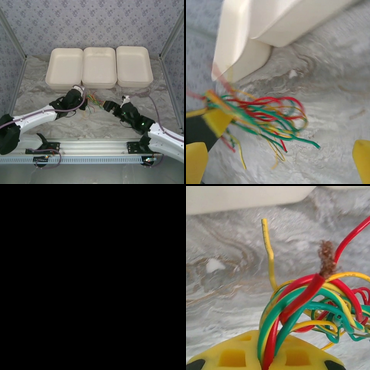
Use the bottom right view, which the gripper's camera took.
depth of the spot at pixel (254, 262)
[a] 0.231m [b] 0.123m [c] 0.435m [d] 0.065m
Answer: [a] 0.231m
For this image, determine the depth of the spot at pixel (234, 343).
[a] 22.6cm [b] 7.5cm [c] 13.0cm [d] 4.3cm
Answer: [b] 7.5cm
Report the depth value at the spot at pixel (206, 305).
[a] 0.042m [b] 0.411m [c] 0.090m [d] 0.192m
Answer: [d] 0.192m
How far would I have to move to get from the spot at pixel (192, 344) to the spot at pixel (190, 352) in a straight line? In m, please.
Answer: 0.008m.
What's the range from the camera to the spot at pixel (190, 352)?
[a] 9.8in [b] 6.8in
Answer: [b] 6.8in
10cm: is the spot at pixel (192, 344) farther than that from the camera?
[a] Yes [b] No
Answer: [a] Yes
